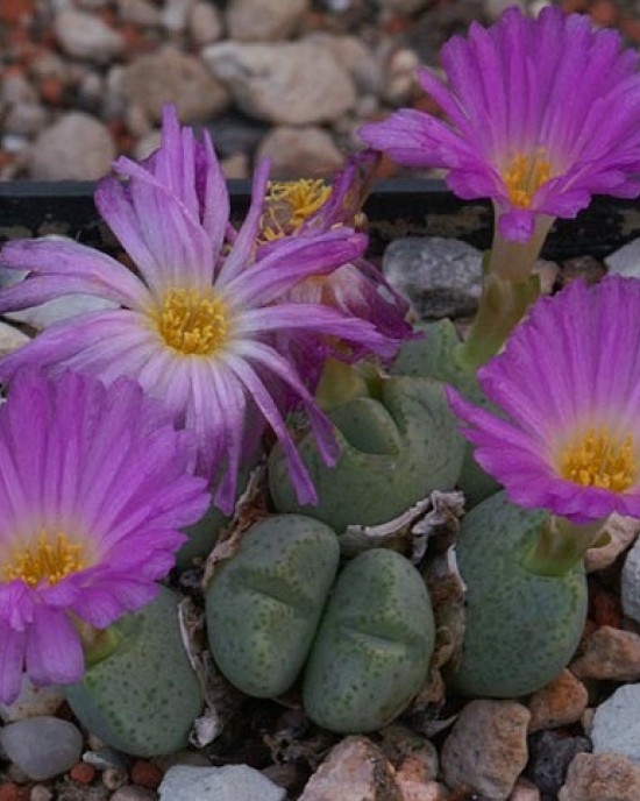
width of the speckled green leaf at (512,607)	0.011 m
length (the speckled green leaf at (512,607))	0.019 m
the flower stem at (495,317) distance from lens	0.253 m
